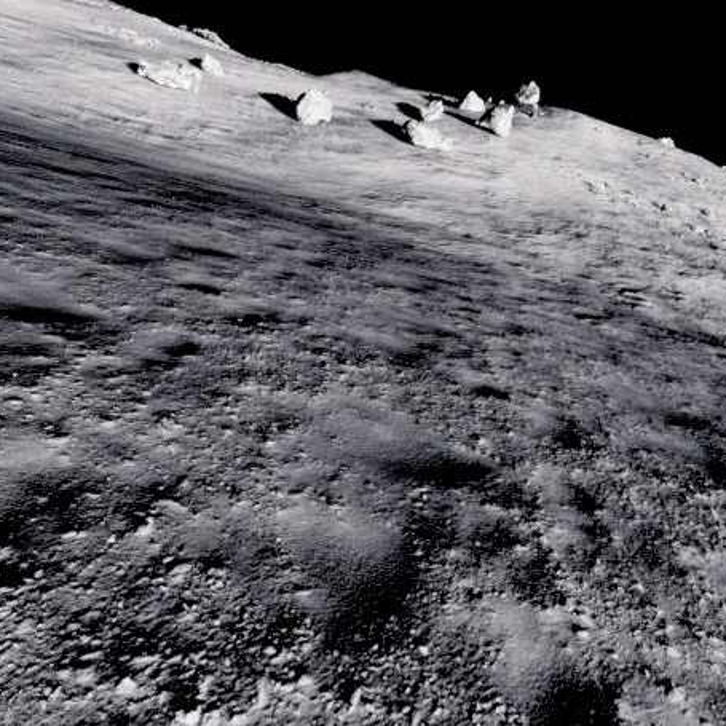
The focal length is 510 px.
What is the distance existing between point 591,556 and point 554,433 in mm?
2153

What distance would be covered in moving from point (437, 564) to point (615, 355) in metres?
8.85

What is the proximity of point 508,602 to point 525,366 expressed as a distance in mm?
5320

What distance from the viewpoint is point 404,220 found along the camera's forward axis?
2014 cm

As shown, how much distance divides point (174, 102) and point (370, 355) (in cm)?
2777

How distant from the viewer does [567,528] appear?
4581 millimetres

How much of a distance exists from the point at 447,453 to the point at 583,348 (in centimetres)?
678

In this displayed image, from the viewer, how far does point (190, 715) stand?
2.29m

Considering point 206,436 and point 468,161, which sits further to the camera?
point 468,161

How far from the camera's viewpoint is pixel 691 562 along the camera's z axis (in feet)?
15.7

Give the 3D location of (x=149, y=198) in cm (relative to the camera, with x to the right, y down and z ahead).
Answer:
(-481, -371, 1082)

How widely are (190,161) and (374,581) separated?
19465 mm

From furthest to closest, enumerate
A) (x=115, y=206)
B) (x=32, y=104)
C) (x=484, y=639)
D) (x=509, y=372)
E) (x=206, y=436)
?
(x=32, y=104) > (x=115, y=206) > (x=509, y=372) > (x=206, y=436) > (x=484, y=639)

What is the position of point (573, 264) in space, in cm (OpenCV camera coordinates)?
(843, -410, 2093)

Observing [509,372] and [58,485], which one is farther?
[509,372]

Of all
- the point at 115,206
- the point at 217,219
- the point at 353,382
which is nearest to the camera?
the point at 353,382

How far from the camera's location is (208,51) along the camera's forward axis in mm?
40879

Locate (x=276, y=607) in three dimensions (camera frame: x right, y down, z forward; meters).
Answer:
(-0.48, 1.30, 2.90)

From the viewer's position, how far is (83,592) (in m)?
2.56

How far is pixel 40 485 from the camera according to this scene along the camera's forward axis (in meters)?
3.00

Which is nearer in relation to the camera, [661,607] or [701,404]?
[661,607]

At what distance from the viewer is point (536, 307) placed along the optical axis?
1299 centimetres

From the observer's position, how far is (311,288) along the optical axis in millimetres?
8560
